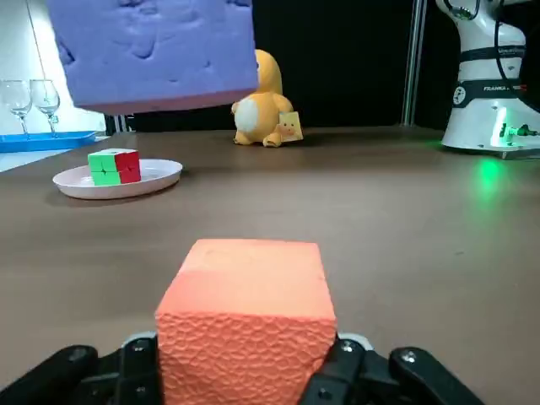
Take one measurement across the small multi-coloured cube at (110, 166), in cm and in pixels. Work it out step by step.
Actual size ≈ 6.6 cm
Edge pixels: (91, 169), (138, 163)
Size in pixels = sqrt((138 - 91)^2 + (169 - 163)^2) = 47 px
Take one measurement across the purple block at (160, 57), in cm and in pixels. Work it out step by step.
Actual size ≈ 12.9 cm
Edge pixels: (60, 57), (255, 57)
Size in pixels = 255 - 60 = 195 px
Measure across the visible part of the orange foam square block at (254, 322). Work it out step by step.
Actual size ≈ 5.6 cm
Edge pixels: (157, 322), (335, 322)
Size in pixels = 335 - 157 = 178 px
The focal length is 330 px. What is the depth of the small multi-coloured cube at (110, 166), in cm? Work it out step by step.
Depth = focal length * actual size / size in pixels = 330 * 6.6 / 47 = 46.3 cm
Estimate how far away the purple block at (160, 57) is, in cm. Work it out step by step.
Depth = focal length * actual size / size in pixels = 330 * 12.9 / 195 = 21.8 cm
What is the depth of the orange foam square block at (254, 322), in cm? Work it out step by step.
Depth = focal length * actual size / size in pixels = 330 * 5.6 / 178 = 10.4 cm
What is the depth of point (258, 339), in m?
0.102
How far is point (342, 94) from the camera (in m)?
1.310
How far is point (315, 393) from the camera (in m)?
0.076
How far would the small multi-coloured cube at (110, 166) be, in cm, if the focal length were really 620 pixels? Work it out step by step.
Depth = focal length * actual size / size in pixels = 620 * 6.6 / 47 = 87.1 cm
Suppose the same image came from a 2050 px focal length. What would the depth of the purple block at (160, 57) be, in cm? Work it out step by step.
Depth = focal length * actual size / size in pixels = 2050 * 12.9 / 195 = 135.6 cm
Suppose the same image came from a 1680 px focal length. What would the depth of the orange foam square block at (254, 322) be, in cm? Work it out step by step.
Depth = focal length * actual size / size in pixels = 1680 * 5.6 / 178 = 52.9 cm
